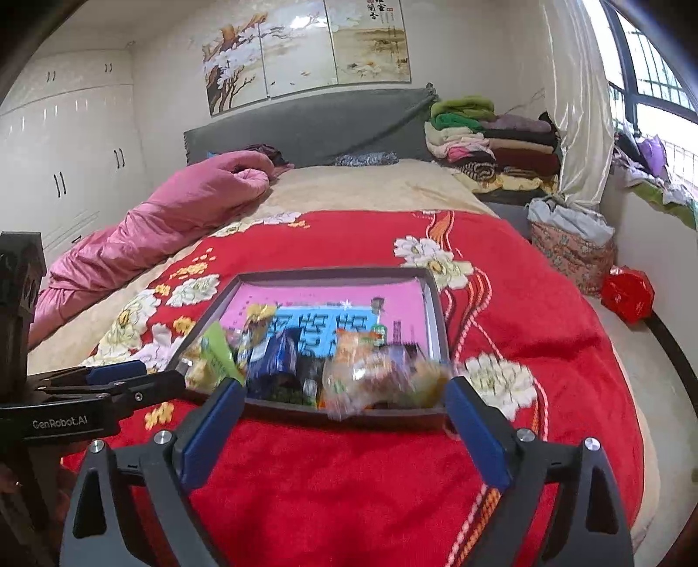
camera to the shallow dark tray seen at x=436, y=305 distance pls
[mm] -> 302 millimetres.
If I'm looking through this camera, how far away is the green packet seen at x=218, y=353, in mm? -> 245 millimetres.
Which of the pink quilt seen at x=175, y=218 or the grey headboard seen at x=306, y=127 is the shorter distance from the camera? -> The pink quilt.
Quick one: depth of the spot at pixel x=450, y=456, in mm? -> 175 millimetres.
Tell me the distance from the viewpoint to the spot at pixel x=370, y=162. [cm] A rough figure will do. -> 159 centimetres.
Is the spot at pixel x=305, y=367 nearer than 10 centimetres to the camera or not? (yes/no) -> No.
